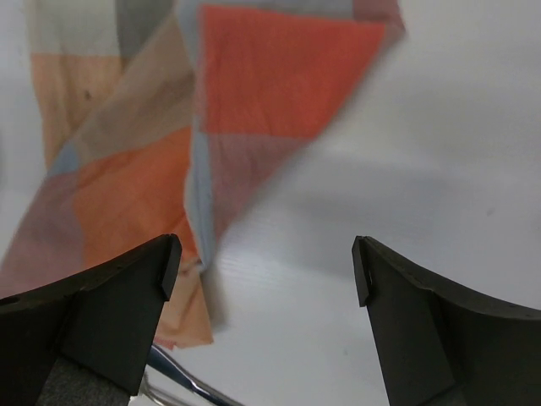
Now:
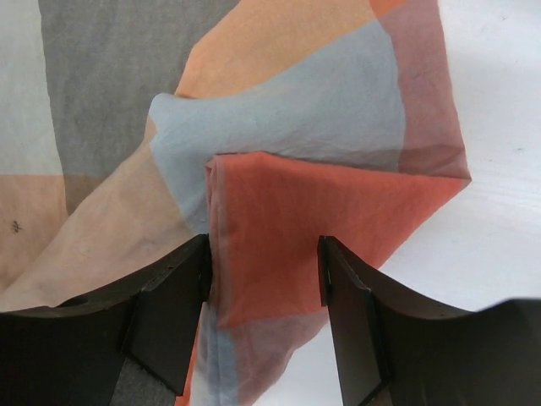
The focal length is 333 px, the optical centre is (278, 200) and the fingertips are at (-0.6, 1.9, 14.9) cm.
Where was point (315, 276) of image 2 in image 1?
[281, 107]
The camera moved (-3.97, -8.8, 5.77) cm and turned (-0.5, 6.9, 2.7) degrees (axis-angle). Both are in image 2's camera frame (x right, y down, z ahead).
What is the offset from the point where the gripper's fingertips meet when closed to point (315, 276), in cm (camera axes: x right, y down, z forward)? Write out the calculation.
Same point in image 1: (281, 107)
Lens distortion: small
With the camera's turn undone = (281, 107) rotated by (0.5, -6.9, -2.7) degrees = (236, 104)
Parallax in y = 104 - 276 = -172 px
Pixels from centre = 104 - 200 = -96 px
Depth = (focal length * move down - pixels from centre * move ahead) / parallax = (333 * (-8.8) - (-96) * 5.77) / (-172) = (-2930.4 - (-553.92)) / (-172) = -2376.48 / (-172) = 13.8 cm
Right of the camera = (x - centre x) * depth / focal length = (315 - 278) * 13.8 / 333 = 1.5 cm
Down from the camera = (y - centre y) * depth / focal length = (276 - 200) * 13.8 / 333 = 3.1 cm
From the fingertips = (right, down, depth) - fingertips = (1.5, 3.1, 13.8) - (-0.6, 1.9, 14.9) = (2.1, 1.2, -1.1) cm
Is that point where the fingertips would close? maybe
